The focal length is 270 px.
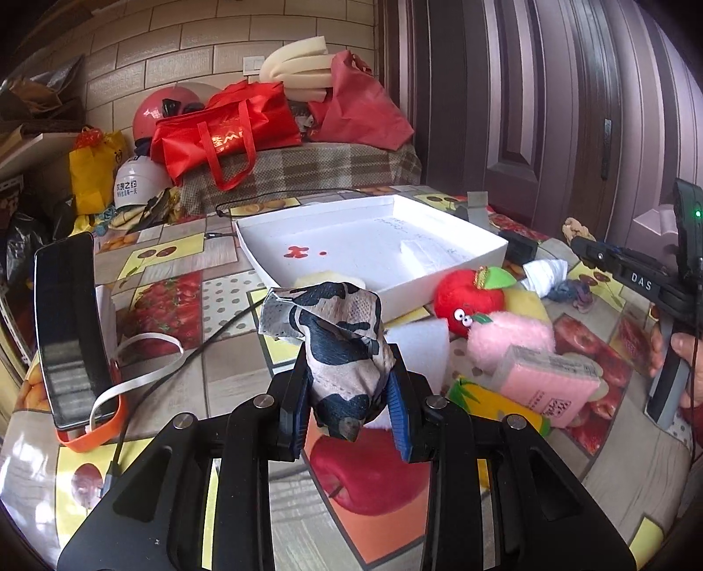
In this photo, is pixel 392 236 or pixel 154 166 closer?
pixel 392 236

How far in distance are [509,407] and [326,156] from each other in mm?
730

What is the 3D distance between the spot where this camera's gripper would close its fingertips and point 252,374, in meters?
0.096

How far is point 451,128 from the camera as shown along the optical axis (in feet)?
2.525

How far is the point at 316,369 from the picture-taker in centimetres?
8.5

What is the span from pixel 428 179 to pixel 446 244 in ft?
1.814

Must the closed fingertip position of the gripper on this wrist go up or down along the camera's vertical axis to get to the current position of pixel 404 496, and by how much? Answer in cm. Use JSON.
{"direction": "down", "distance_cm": 8.0}

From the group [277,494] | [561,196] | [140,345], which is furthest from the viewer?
[561,196]

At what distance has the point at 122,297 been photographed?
0.875 feet

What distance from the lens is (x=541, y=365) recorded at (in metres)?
0.127

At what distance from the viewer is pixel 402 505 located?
0.110m

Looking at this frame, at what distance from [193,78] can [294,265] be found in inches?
36.58

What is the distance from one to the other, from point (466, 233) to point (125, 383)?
43.0 centimetres

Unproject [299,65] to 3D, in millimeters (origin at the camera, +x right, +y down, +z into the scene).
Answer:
(-142, -646, 582)

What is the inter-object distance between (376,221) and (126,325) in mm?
412

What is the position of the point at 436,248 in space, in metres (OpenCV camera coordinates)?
(0.108, -0.049, 0.321)

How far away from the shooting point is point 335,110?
25.42 inches

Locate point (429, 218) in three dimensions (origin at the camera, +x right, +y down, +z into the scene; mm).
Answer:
(136, -116, 434)

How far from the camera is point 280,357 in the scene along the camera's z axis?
0.204 meters

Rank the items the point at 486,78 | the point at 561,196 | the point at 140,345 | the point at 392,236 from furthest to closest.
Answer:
the point at 486,78 → the point at 561,196 → the point at 392,236 → the point at 140,345

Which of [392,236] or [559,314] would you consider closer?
[559,314]

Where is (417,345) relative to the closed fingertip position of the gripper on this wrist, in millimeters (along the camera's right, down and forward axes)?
(46, 4, 43)

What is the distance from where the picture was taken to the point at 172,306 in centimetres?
25.5

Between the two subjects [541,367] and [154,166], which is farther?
[154,166]

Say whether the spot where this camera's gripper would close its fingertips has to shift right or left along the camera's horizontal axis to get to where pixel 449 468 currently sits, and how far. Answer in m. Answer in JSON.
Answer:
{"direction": "right", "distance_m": 0.024}

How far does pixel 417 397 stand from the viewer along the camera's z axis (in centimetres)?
8.1

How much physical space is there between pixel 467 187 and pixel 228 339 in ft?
3.106
